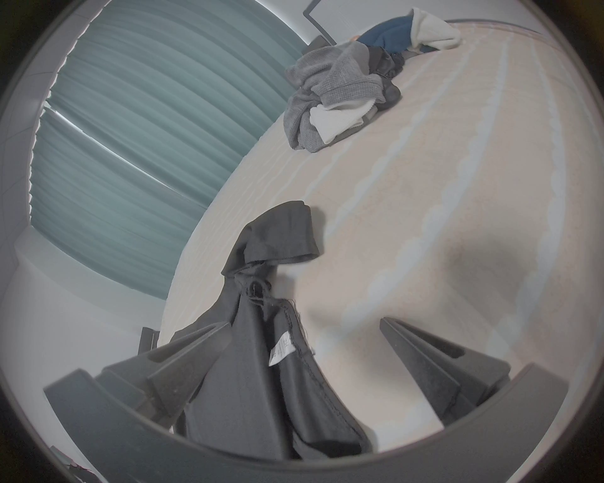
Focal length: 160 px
farther from camera (pixel 202,203 vs pixel 380,224): Pixel 202,203
point-to-point distance pixel 331,167–pixel 202,203: 1.538 metres
pixel 184,208 depth value: 1.323 metres
